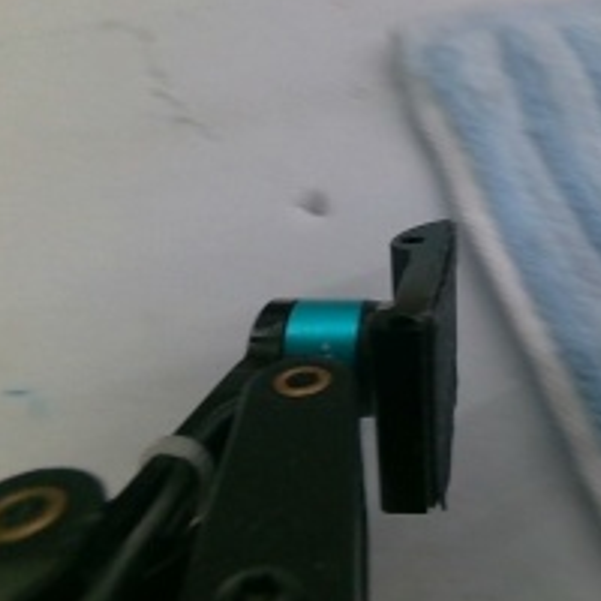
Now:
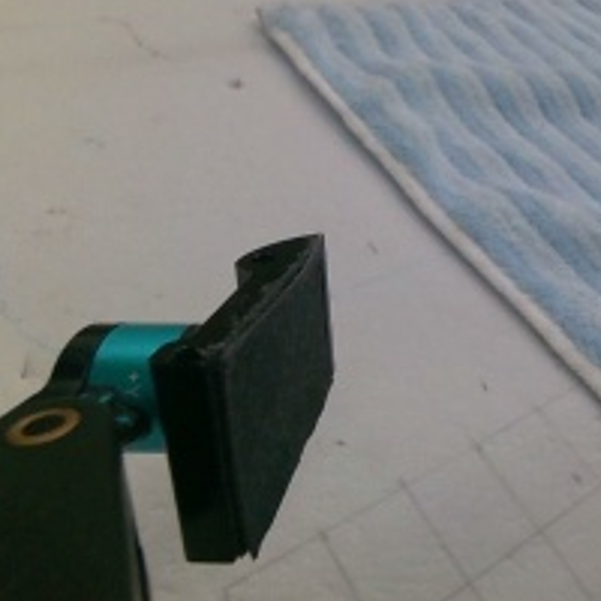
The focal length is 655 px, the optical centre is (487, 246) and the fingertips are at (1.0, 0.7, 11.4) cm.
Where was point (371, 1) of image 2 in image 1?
[587, 6]
